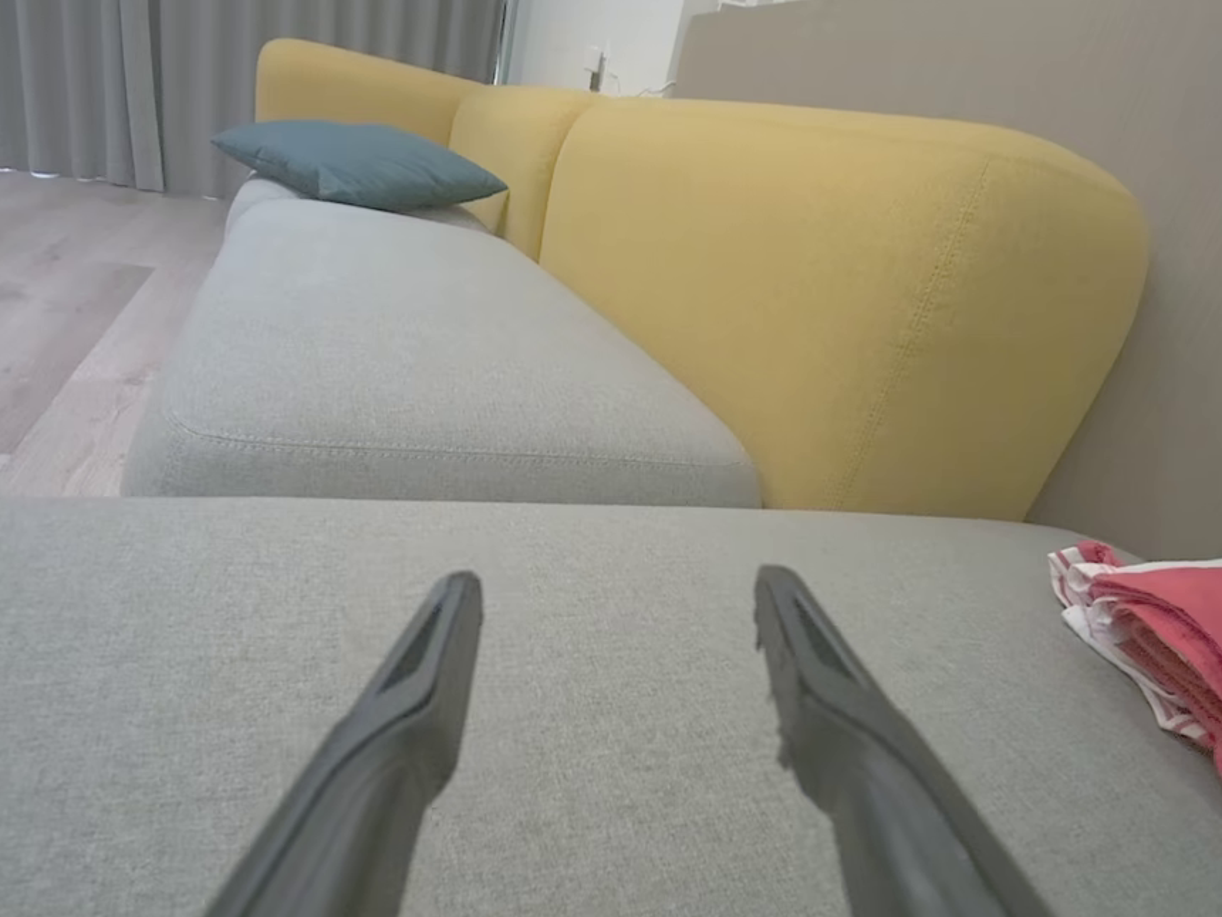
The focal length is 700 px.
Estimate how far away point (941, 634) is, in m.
0.378
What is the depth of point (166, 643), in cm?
25.7
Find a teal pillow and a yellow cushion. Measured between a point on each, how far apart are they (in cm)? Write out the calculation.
Teal pillow: at (358, 164), depth ≈ 144.3 cm
Yellow cushion: at (870, 270), depth ≈ 64.2 cm
Difference in the image plane ≈ 93.7 cm
Depth difference = 144.3 - 64.2 = 80.1 cm
Straight-line distance = sqrt(difference in the image plane^2 + depth difference^2) = sqrt(93.7^2 + 80.1^2) = 123.3 cm
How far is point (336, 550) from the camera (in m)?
0.339
